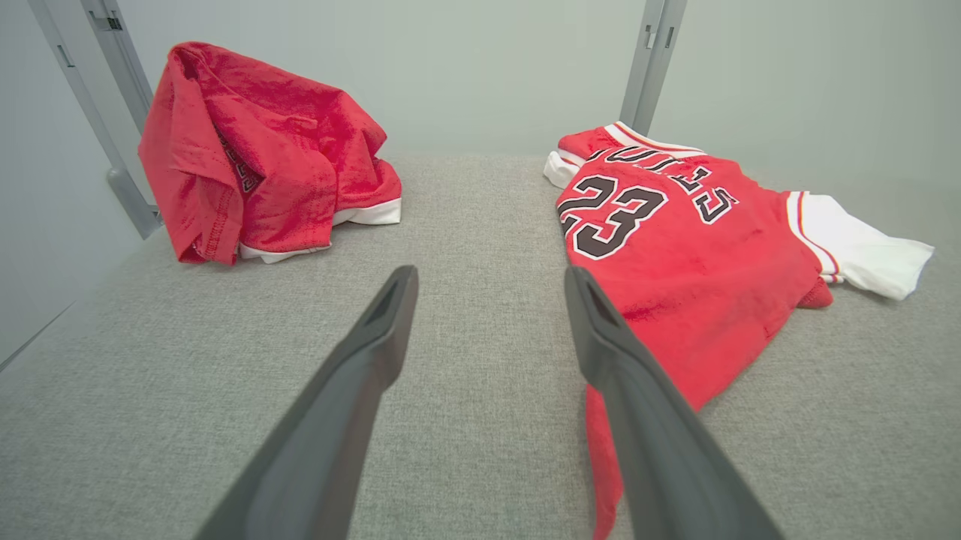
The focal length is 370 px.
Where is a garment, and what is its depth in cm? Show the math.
Pixel: (261, 141)
Edges: (147, 178), (364, 112)
Apparent size = √((364 - 147)² + (178 - 112)²) = 227 px
Actual size ≈ 16.3 cm
Distance = focal length · actual size / apparent size = 370 · 16.3 / 227 = 26.6 cm
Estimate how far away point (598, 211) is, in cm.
29.4
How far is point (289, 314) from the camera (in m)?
0.235
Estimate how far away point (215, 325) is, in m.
0.227
